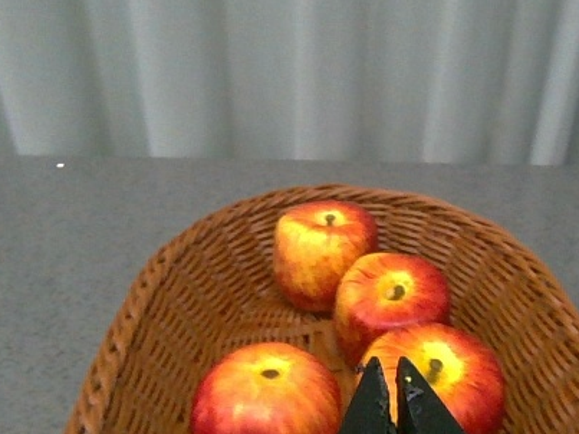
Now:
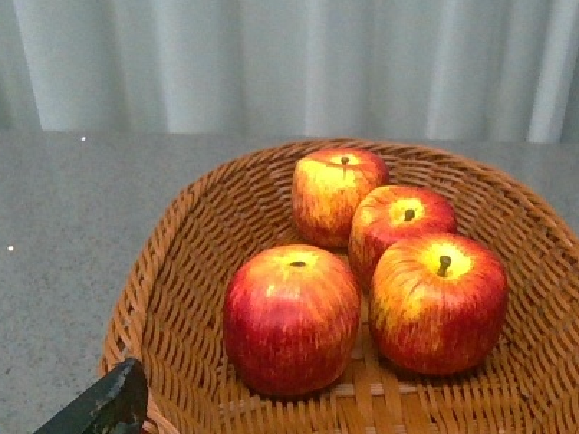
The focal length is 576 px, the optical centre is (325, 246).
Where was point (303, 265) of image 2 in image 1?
[276, 375]
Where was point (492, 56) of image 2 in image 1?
[492, 73]
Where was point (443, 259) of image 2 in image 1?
[433, 363]
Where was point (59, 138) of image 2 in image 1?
[35, 165]
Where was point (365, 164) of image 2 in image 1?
[351, 225]
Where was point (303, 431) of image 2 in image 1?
out of view
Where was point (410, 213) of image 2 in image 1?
[399, 289]
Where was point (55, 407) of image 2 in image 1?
out of view
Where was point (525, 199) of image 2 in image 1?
[526, 266]
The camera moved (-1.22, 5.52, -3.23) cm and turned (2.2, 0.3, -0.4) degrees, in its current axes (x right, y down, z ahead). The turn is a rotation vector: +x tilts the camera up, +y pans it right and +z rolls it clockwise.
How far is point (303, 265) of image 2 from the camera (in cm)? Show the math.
Match in image 1: (276, 375)
Lens distortion: small
Corrected for the turn = (276, 375) rotated by (-2.2, -0.3, 0.4) degrees = (271, 398)
Disparity in y = 398 − 265 = 133 px
Pixels from centre = 398 − 246 = 152 px
Depth = (focal length × move down − pixels from centre × move ahead) / disparity = (576 × 5.52 − 152 × (-3.23)) / 133 = (3179.52 − (-490.96)) / 133 = 3670.48 / 133 = 27.6 cm
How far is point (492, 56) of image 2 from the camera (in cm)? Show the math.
Match in image 1: (492, 73)
Lens distortion: small
Corrected for the turn = (492, 73) rotated by (-2.2, -0.3, 0.4) degrees = (488, 98)
Disparity in y = 98 − 56 = 42 px
Pixels from centre = 98 − 246 = -148 px
Depth = (focal length × move down − pixels from centre × move ahead) / disparity = (576 × 5.52 − (-148) × (-3.23)) / 42 = (3179.52 − 478.04) / 42 = 2701.48 / 42 = 64.3 cm
